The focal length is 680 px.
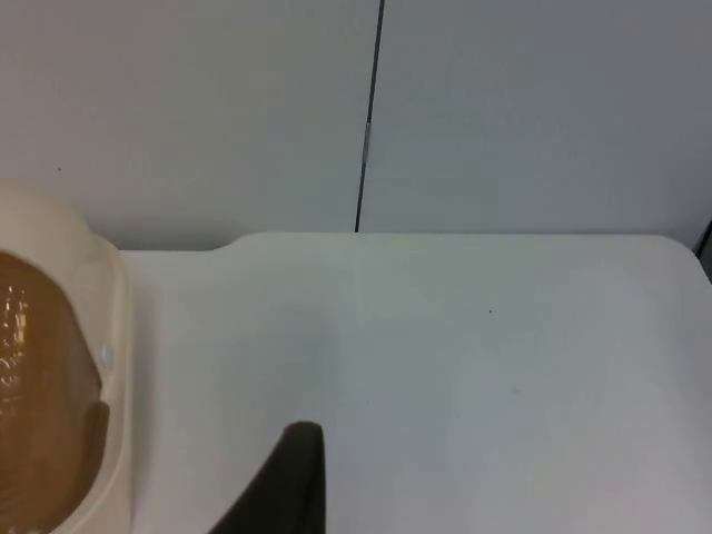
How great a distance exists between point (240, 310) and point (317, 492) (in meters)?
0.564

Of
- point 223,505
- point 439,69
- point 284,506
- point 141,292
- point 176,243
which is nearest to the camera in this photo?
point 284,506

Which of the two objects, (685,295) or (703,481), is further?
(685,295)

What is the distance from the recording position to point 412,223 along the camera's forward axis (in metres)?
0.730

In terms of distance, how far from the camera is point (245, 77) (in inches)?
22.69

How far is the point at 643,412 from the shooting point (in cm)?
61.2

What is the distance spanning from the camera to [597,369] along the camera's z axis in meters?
0.639

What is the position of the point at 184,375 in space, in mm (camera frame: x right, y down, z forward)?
(-150, 78, 597)

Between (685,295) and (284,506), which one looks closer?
(284,506)

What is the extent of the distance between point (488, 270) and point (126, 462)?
428 millimetres

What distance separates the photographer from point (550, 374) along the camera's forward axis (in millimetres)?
631

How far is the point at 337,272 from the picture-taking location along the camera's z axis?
27.32 inches

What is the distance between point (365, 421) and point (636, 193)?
15.11 inches

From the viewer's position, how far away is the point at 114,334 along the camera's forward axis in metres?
0.448

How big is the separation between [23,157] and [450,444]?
46.3cm

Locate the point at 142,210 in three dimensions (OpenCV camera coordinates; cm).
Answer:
(-21.5, -7.7, 69.3)

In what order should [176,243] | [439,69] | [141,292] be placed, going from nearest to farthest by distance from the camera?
[439,69], [141,292], [176,243]

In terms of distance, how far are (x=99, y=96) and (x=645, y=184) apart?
538 millimetres

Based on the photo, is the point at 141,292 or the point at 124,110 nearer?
the point at 124,110

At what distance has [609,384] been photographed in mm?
628

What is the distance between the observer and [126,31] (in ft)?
1.764

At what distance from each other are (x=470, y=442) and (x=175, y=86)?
39.3 cm

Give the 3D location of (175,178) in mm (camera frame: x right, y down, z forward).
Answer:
(-174, -105, 661)
